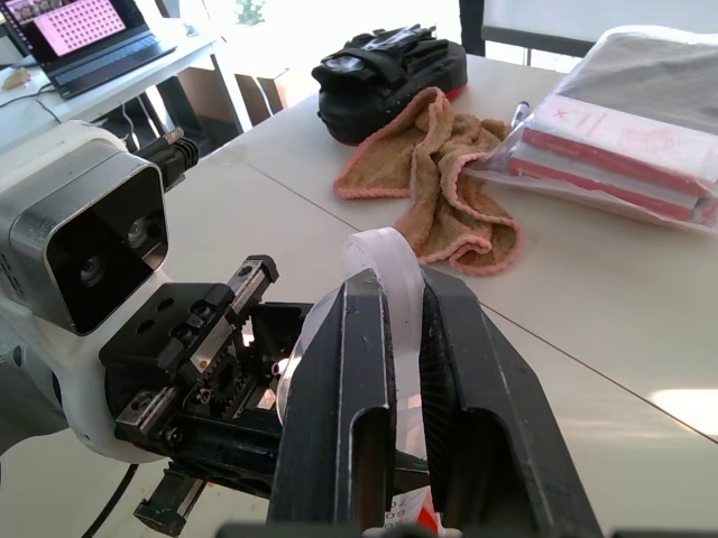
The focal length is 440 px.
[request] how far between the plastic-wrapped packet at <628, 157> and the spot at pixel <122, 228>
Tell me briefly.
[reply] Around 39.7 cm.
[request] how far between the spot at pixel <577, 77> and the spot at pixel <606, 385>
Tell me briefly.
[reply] Around 33.4 cm.
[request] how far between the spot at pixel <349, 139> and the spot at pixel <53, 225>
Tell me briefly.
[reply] Around 51.8 cm.
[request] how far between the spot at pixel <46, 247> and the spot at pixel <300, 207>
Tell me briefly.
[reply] Around 45.6 cm.
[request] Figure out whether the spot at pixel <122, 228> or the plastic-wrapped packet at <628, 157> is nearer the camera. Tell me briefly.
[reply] the spot at pixel <122, 228>
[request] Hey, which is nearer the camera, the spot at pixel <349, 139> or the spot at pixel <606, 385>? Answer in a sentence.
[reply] The spot at pixel <606, 385> is nearer the lens.
